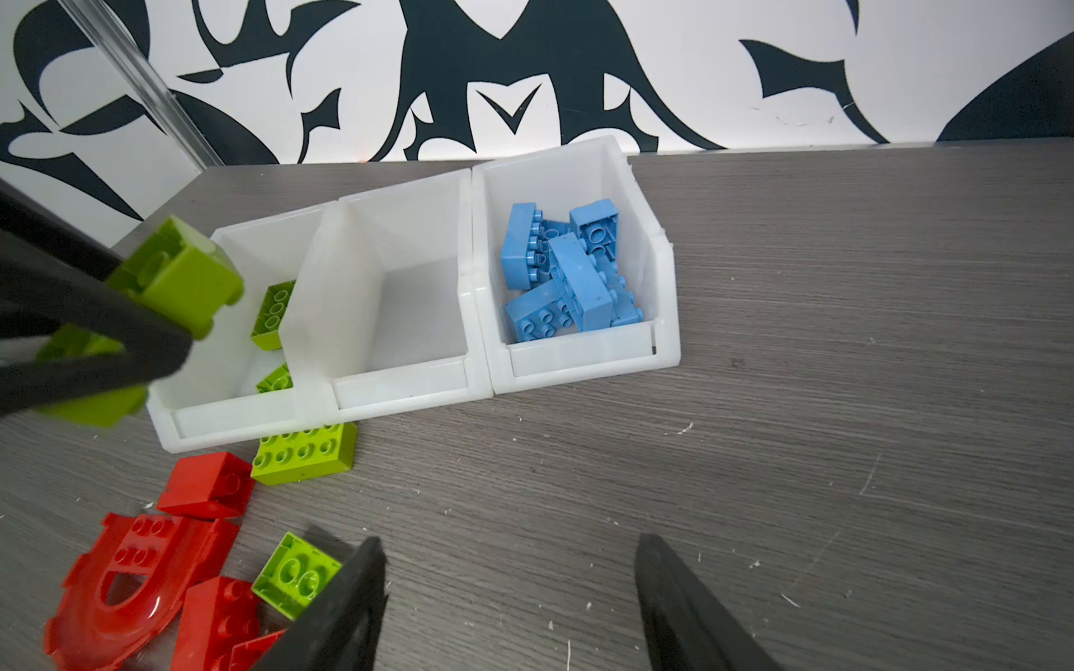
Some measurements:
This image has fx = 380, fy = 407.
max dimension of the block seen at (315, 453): 0.068 metres
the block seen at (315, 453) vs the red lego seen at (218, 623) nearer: The red lego
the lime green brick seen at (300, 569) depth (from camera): 0.220 metres
